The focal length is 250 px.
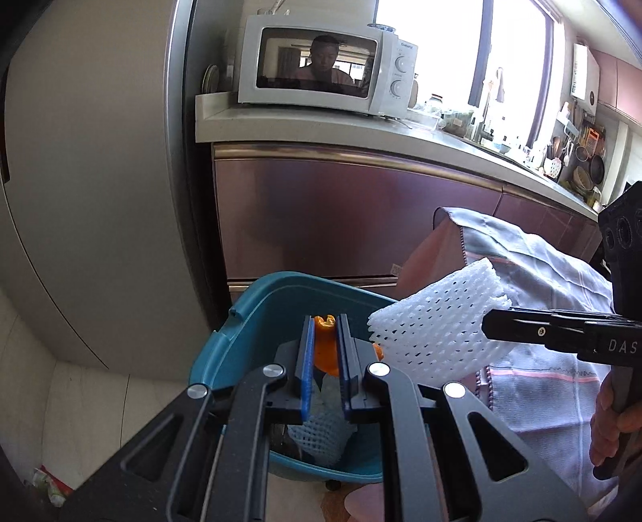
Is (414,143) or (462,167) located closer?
(414,143)

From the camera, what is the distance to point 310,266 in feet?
1.844

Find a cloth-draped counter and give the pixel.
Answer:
(562, 361)

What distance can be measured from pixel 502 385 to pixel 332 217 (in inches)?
16.43

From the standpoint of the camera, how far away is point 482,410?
51 mm

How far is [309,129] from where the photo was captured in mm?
370

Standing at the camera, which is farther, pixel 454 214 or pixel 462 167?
pixel 462 167

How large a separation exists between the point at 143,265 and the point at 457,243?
0.499 meters

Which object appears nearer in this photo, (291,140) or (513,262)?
(513,262)

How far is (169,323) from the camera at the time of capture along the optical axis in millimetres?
457

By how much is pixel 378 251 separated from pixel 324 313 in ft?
1.103

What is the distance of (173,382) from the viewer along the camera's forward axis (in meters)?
0.643

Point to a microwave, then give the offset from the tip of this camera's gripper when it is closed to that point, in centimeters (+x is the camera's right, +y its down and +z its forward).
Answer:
(321,68), offset (-0.6, -48.1, 32.4)

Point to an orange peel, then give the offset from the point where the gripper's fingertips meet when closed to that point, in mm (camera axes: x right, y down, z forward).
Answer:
(325, 349), offset (1, 12, -8)

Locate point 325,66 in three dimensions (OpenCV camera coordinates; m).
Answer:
(0.002, -0.452, 0.450)

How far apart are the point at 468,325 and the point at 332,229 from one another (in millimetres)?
394

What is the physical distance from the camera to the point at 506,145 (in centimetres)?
98.7

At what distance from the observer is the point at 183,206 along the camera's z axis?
362 millimetres

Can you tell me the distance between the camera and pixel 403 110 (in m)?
0.558

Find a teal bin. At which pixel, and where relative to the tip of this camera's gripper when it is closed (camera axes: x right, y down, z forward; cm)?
[257,321], offset (-6.7, 2.8, 10.6)

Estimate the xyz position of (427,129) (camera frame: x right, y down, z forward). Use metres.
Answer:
(0.305, -0.384, 0.615)
